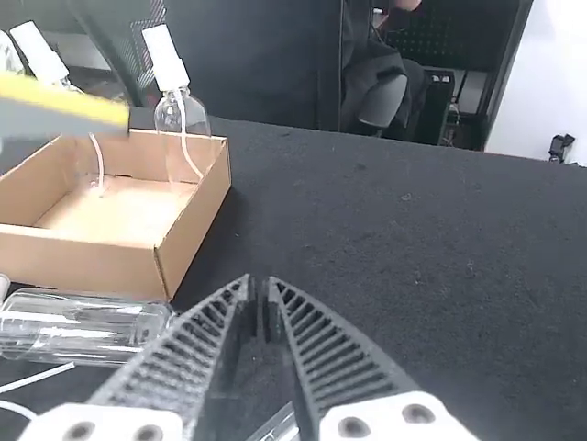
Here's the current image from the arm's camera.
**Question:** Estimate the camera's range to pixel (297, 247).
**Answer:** about 313mm

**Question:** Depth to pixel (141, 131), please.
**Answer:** about 359mm

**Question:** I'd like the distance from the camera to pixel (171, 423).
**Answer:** about 74mm

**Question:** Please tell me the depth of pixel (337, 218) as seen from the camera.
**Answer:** about 338mm

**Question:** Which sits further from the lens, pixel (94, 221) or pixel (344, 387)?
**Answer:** pixel (94, 221)

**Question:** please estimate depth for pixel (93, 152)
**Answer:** about 379mm

